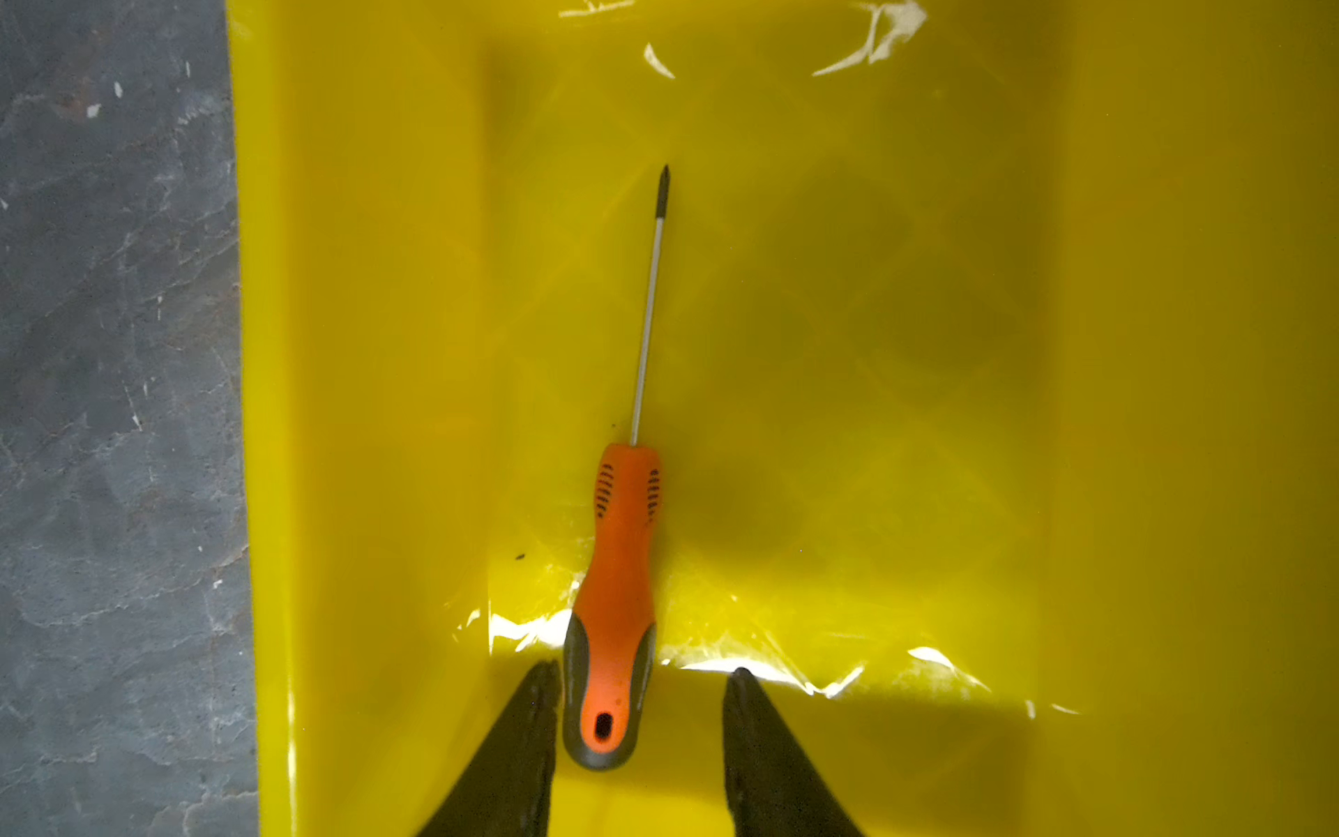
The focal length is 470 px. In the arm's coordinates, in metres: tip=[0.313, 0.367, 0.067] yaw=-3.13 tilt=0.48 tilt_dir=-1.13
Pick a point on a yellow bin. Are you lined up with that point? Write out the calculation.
Yellow bin: pixel (363, 363)
Going straight down, the gripper lands at: (676, 588)
Offset right in the image ≈ -0.055 m
Offset up in the image ≈ 0.061 m
Image right, in the arm's axes = (cos(yaw), sin(yaw)) = (cos(-3.13), sin(-3.13)) = (-1.000, -0.012)
Image up, in the arm's axes = (-sin(yaw), cos(yaw)) = (0.012, -1.000)
Move = offset right × image right + offset up × image up = -0.055 × (-1.000, -0.012) + 0.061 × (0.012, -1.000) = (0.056, -0.060) m
Target = tip + move = (0.313, 0.367) + (0.056, -0.060) = (0.369, 0.307) m
Length of the move = √(0.056² + (-0.060)²) = 0.082 m
Lined up (within 0.02 m)? 0.082 ≥ 0.02, so no
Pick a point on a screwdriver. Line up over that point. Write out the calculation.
Screwdriver: pixel (619, 566)
Going straight down, the gripper lands at: (676, 588)
Offset right in the image ≈ -0.012 m
Offset up in the image ≈ 0.013 m
Image right, in the arm's axes = (cos(yaw), sin(yaw)) = (cos(-3.13), sin(-3.13)) = (-1.000, -0.012)
Image up, in the arm's axes = (-sin(yaw), cos(yaw)) = (0.012, -1.000)
Move = offset right × image right + offset up × image up = -0.012 × (-1.000, -0.012) + 0.013 × (0.012, -1.000) = (0.012, -0.013) m
Target = tip + move = (0.313, 0.367) + (0.012, -0.013) = (0.325, 0.354) m
Length of the move = √(0.012² + (-0.013)²) = 0.018 m
Lined up to begin with (within 0.02 m)? 0.018 < 0.02, so yes
